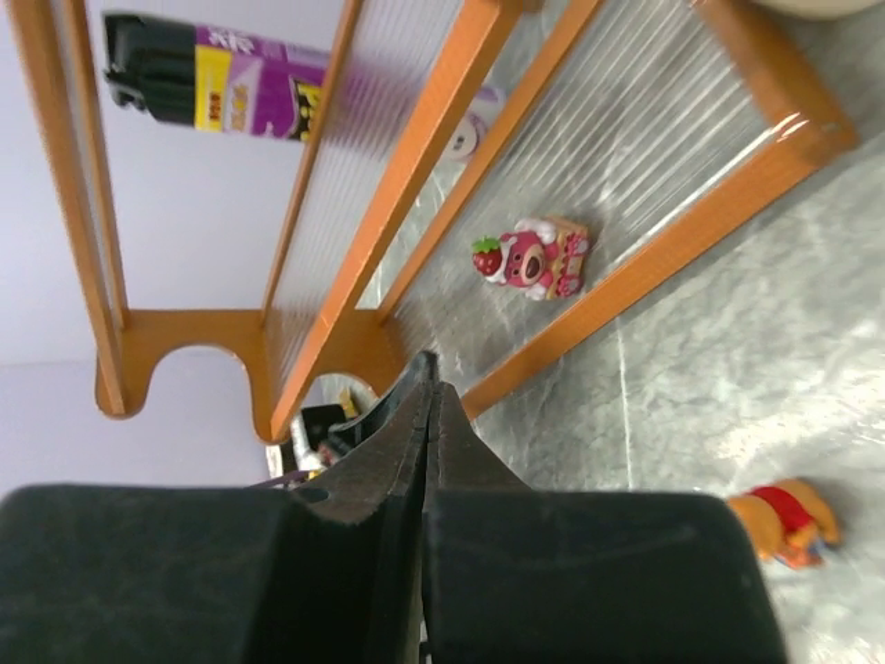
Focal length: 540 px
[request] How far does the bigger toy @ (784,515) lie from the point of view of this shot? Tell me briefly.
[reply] The camera is 8.7 inches from the bigger toy @ (784,515).
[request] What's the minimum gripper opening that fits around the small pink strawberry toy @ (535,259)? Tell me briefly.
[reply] Looks like 2.0 inches.
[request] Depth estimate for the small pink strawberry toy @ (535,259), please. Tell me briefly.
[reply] The depth is 13.5 inches.
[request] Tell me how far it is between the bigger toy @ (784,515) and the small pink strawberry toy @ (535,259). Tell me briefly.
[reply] Approximately 7.5 inches.
